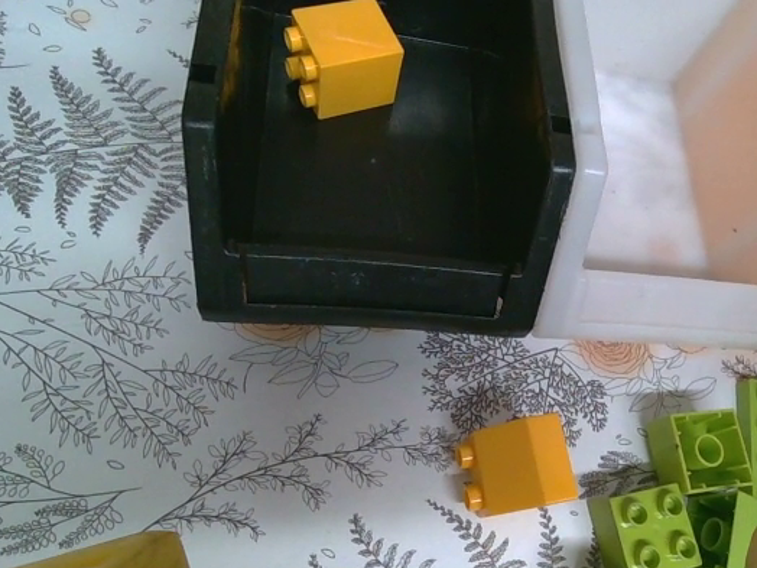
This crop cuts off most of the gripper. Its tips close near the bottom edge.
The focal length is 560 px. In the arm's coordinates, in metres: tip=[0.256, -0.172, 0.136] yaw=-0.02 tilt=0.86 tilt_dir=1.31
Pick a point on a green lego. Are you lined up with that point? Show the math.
Green lego: at (645, 534)
Spot straight below the gripper: (375, 562)
Gap right in the picture ≈ 0.099 m
Gap up in the picture ≈ 0.009 m
Picture right, in the arm's axes = (cos(yaw), sin(yaw)) = (cos(-0.02), sin(-0.02)) = (1.000, -0.020)
Picture up, in the arm's axes = (-sin(yaw), cos(yaw)) = (0.020, 1.000)
Move = gap right × picture right + gap up × picture up = 0.099 × (1.000, -0.020) + 0.009 × (0.020, 1.000) = (0.099, 0.007) m
New position = tip + move = (0.256, -0.172) + (0.099, 0.007) = (0.355, -0.165) m
Length of the move = √(0.099² + 0.007²) = 0.099 m
Lined up (within 0.02 m)? 0.099 ≥ 0.02, so no
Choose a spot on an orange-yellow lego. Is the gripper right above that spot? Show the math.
Orange-yellow lego: at (516, 461)
Spot straight below the gripper: (375, 562)
Gap right in the picture ≈ 0.045 m
Gap up in the picture ≈ 0.033 m
Picture right, in the arm's axes = (cos(yaw), sin(yaw)) = (cos(-0.02), sin(-0.02)) = (1.000, -0.020)
Picture up, in the arm's axes = (-sin(yaw), cos(yaw)) = (0.020, 1.000)
Move = gap right × picture right + gap up × picture up = 0.045 × (1.000, -0.020) + 0.033 × (0.020, 1.000) = (0.046, 0.032) m
New position = tip + move = (0.256, -0.172) + (0.046, 0.032) = (0.302, -0.140) m
Length of the move = √(0.046² + 0.032²) = 0.056 m
Lined up (within 0.02 m)? 0.056 ≥ 0.02, so no
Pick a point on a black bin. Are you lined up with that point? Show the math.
Black bin: at (411, 213)
Spot straight below the gripper: (375, 562)
Gap right in the picture ≈ 0.009 m
Gap up in the picture ≈ 0.145 m
Picture right, in the arm's axes = (cos(yaw), sin(yaw)) = (cos(-0.02), sin(-0.02)) = (1.000, -0.020)
Picture up, in the arm's axes = (-sin(yaw), cos(yaw)) = (0.020, 1.000)
Move = gap right × picture right + gap up × picture up = 0.009 × (1.000, -0.020) + 0.145 × (0.020, 1.000) = (0.012, 0.145) m
New position = tip + move = (0.256, -0.172) + (0.012, 0.145) = (0.268, -0.027) m
Length of the move = √(0.012² + 0.145²) = 0.145 m
Lined up (within 0.02 m)? 0.145 ≥ 0.02, so no
